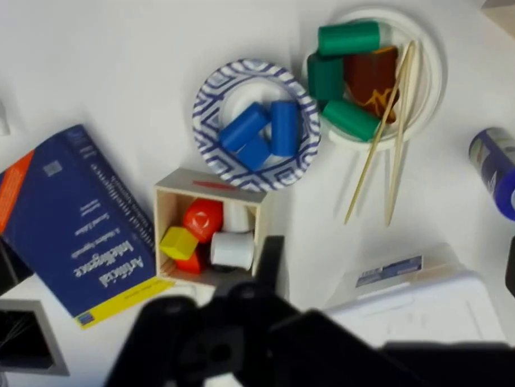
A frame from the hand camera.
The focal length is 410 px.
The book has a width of 24 centimeters.
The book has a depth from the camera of 55 centimeters.
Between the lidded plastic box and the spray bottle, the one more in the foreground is the spray bottle.
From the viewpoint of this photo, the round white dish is 45 centimeters away.
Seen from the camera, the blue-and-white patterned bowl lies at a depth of 48 centimeters.
